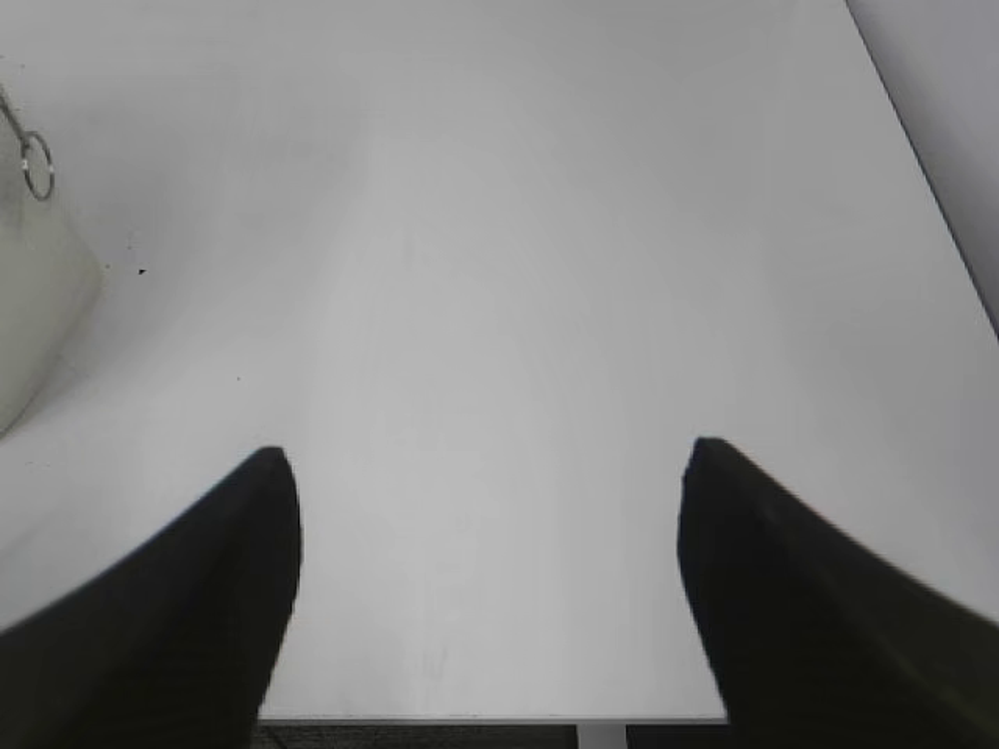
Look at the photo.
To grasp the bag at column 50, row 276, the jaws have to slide left.
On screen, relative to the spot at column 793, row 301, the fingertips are lower.
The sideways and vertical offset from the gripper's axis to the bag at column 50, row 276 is 7.9 in left and 1.8 in down.
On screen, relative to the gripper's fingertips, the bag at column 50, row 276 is higher.
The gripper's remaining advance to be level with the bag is 9.6 in.
